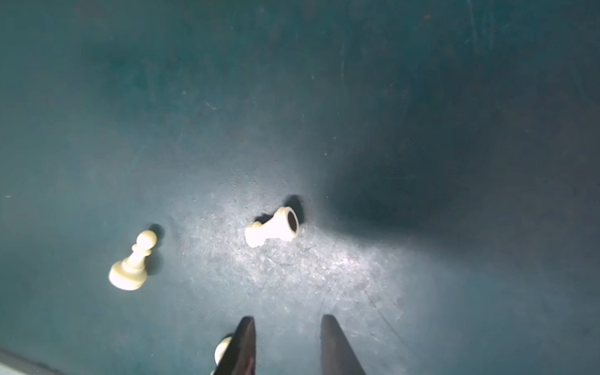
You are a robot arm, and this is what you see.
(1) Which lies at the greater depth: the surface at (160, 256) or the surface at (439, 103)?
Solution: surface at (160, 256)
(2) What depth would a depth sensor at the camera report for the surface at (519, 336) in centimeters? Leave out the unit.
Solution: 15.3
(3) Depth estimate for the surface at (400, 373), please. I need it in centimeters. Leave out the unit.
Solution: 16.6
